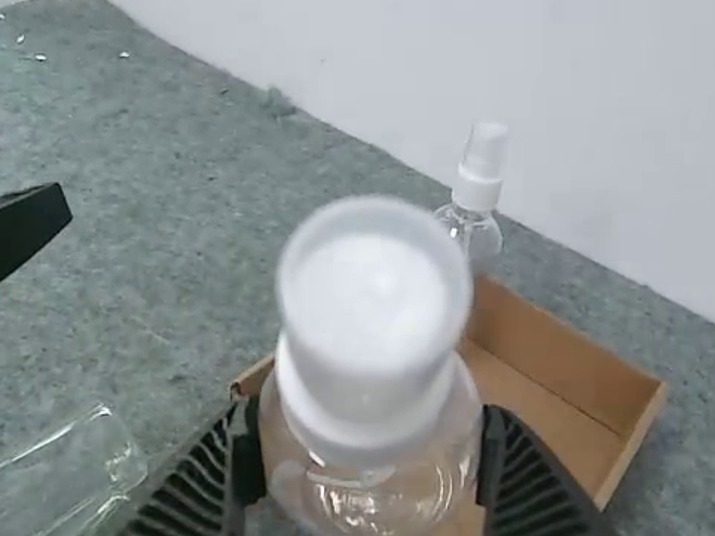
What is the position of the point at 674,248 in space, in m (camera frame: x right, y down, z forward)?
(0.219, -0.013, 0.454)

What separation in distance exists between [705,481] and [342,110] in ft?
1.298

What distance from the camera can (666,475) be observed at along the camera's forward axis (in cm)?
35.6

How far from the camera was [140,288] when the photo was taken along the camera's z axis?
1.365 ft

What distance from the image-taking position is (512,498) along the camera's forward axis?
0.100 meters

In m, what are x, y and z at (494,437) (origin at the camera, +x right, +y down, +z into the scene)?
(0.024, 0.030, 0.115)

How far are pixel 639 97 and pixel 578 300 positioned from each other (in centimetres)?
13.9

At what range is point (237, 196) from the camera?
0.500 meters

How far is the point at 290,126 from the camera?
585mm

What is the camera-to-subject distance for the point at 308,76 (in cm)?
59.0

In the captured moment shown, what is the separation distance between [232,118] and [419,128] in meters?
0.164

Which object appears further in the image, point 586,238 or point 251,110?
point 251,110

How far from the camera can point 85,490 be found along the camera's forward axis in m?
0.315

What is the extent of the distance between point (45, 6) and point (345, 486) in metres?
0.739

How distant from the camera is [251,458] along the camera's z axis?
11.3cm

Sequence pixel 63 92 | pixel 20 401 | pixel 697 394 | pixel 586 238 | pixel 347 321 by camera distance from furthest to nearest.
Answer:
pixel 63 92 > pixel 586 238 > pixel 697 394 > pixel 20 401 > pixel 347 321

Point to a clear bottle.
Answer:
[370,361]

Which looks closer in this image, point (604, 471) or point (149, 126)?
point (604, 471)
